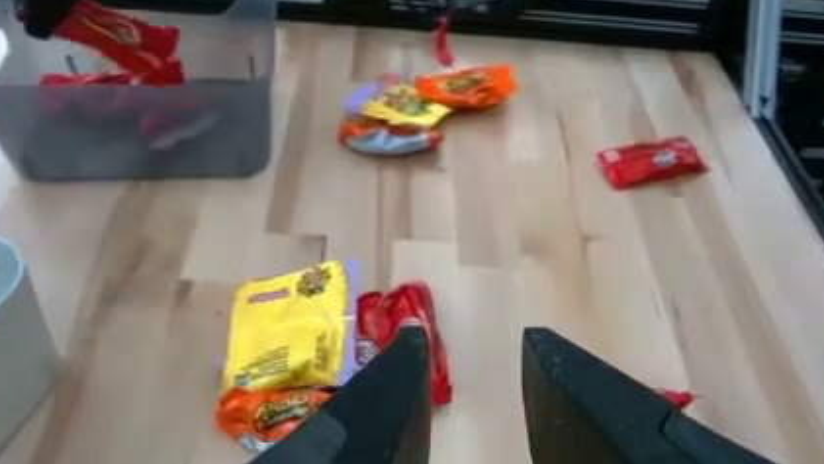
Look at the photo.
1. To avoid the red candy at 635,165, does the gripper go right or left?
left
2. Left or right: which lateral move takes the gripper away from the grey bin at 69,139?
right
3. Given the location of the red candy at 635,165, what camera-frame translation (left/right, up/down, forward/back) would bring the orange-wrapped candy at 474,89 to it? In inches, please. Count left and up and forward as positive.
(-4.8, -2.7, -1.7)
